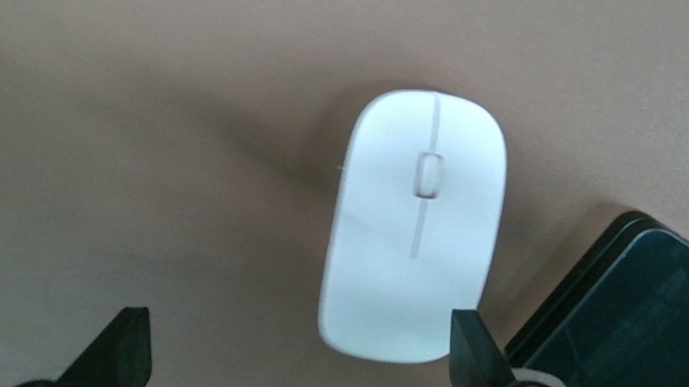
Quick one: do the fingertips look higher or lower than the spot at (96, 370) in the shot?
The fingertips are higher in the shot.
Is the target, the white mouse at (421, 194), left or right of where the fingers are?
Relative to the end effector, the white mouse at (421, 194) falls on the right.
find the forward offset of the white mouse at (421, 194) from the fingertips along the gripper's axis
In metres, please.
The gripper's remaining advance to be level with the white mouse at (421, 194) is 0.018m.
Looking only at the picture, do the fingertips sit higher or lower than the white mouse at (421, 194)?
The fingertips are lower in the picture.
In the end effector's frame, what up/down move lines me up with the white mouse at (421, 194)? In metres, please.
The up/down offset of the white mouse at (421, 194) from the tool axis, in the gripper frame, is 0.038m up.
